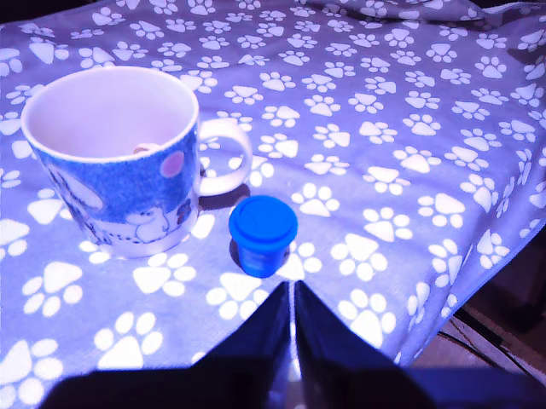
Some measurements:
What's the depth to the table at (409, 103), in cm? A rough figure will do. ~37cm
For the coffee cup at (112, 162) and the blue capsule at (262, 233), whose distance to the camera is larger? the blue capsule
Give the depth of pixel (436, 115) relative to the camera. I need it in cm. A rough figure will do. ~36cm
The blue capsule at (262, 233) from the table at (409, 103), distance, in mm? ~248mm
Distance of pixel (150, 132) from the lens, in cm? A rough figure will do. ~24cm
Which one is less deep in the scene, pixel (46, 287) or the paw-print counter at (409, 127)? pixel (46, 287)
